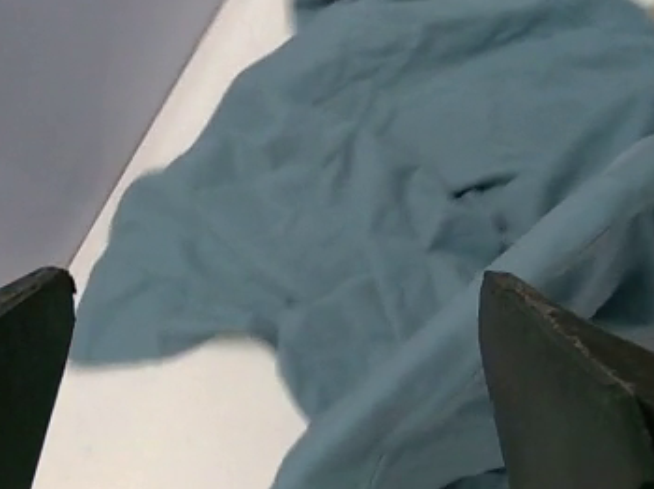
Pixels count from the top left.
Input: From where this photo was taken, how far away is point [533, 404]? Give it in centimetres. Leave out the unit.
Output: 12
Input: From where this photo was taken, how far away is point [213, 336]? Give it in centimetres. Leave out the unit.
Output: 59
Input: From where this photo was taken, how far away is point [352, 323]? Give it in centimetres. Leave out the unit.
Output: 53
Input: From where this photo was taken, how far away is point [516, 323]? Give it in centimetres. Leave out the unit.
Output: 12
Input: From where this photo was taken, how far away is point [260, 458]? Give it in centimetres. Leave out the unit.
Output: 56
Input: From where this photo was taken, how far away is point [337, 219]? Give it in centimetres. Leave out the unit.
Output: 56
